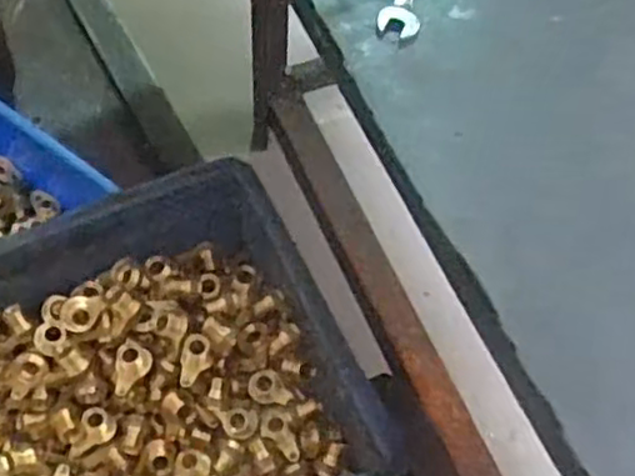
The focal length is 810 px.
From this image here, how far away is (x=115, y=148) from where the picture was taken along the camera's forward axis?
1.090 m

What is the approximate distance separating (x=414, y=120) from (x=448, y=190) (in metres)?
0.052

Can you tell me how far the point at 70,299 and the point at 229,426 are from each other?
17.7 cm

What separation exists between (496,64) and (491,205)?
4.20 inches

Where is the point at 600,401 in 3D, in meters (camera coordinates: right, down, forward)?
(0.143, 0.083, 0.411)

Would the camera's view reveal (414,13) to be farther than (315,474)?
No

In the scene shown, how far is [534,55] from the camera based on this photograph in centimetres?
55.8

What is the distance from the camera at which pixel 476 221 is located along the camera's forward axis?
1.639 feet

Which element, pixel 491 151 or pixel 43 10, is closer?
pixel 491 151

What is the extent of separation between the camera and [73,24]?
1.125m

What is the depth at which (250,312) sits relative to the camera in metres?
0.704

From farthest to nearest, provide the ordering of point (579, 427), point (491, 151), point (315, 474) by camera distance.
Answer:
point (315, 474), point (491, 151), point (579, 427)

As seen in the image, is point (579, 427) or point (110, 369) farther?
point (110, 369)

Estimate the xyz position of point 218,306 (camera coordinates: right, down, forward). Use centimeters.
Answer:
(-8.7, 6.0, 69.5)

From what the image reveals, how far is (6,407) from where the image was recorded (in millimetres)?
685

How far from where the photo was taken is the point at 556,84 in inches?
21.61

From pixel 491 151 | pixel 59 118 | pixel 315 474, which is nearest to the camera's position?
pixel 491 151

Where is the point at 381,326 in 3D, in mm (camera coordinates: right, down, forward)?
(76, 107, 963)

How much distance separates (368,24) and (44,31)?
71.5 centimetres

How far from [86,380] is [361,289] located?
1.327 feet

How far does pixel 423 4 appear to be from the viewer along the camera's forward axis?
55.8 centimetres

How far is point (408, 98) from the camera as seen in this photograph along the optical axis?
20.90 inches

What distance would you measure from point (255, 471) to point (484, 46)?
38.0cm
